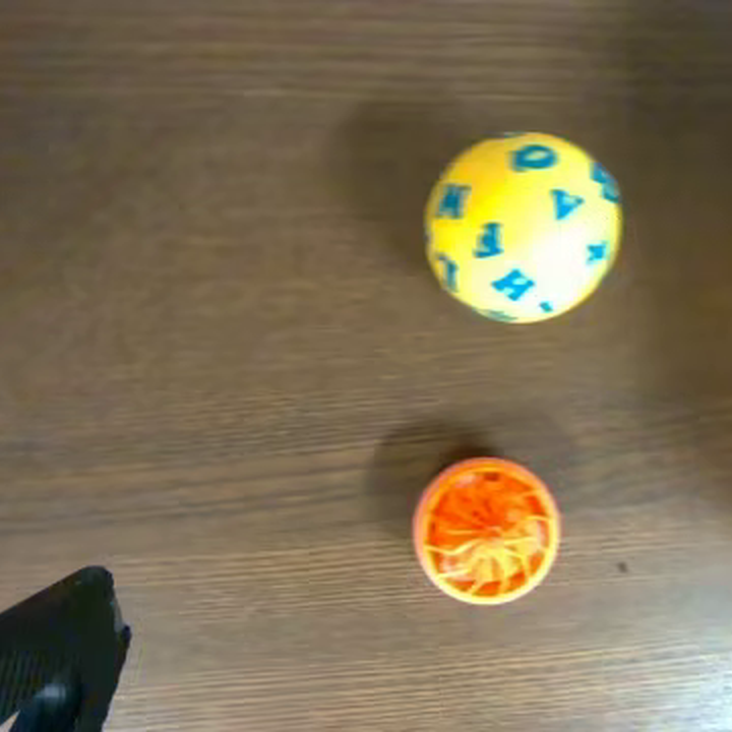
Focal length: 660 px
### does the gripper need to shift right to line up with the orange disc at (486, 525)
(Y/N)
Y

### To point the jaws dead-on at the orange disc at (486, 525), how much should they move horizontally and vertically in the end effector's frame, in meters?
right: 0.017 meters, then down: 0.080 meters

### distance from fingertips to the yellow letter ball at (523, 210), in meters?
0.139 meters

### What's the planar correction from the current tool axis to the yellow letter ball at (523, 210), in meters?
right: 0.026 meters, then up: 0.026 meters

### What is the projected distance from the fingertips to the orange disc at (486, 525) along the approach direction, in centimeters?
11.4 centimeters

